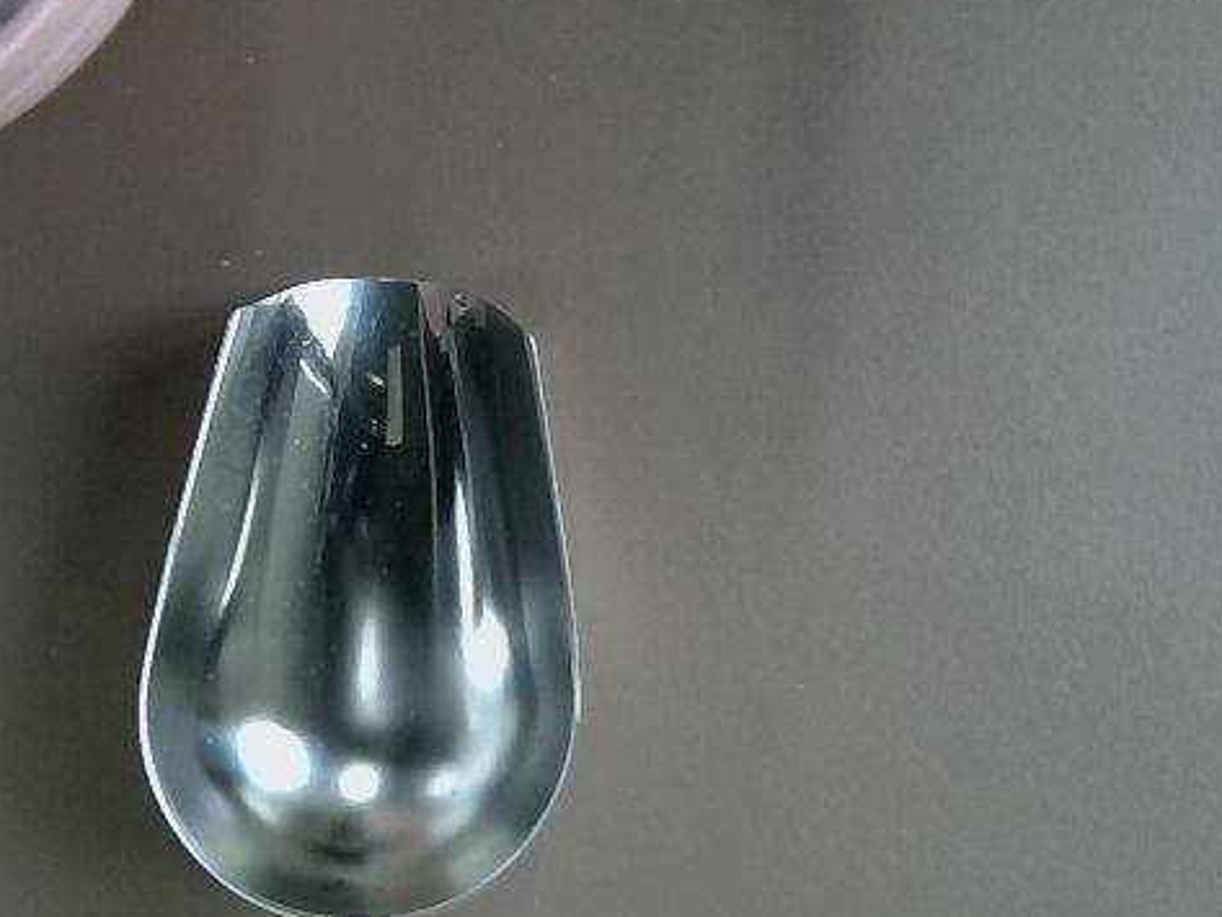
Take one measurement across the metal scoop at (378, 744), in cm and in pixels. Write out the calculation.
Physical span ≈ 9.6 cm
Opposite edges: (141, 697), (561, 781)
Span in the image = sqrt((561 - 141)^2 + (781 - 697)^2) = 428 px
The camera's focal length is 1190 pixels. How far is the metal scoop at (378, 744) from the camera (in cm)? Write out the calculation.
Distance = focal length * physical span / span in the image = 1190 * 9.6 / 428 = 26.7 cm
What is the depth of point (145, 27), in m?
0.283
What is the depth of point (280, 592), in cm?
27.9
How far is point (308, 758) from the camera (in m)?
0.284
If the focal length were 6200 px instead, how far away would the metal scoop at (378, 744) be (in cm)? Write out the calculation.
Distance = focal length * physical span / span in the image = 6200 * 9.6 / 428 = 139.1 cm
